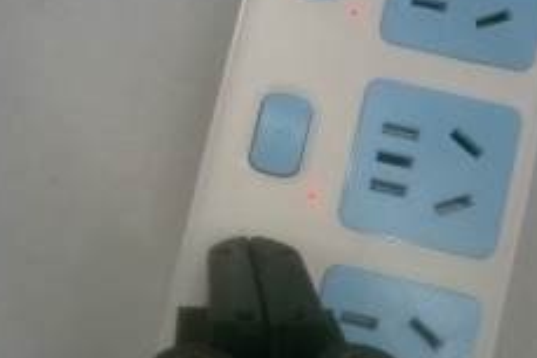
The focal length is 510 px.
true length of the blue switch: 18 mm
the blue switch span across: 11 mm
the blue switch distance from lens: 111 mm
